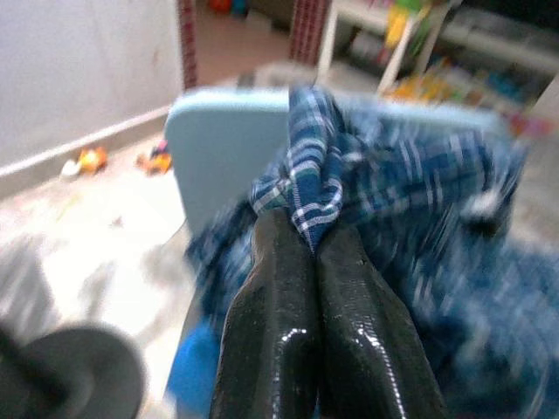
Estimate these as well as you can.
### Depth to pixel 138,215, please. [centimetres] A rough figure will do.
109 centimetres

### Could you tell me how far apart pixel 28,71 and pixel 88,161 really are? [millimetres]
305 millimetres

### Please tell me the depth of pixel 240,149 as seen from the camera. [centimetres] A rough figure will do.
37 centimetres

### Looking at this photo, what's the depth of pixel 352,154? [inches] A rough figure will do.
5 inches

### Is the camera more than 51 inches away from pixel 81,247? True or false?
false

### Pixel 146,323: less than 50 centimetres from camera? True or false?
false

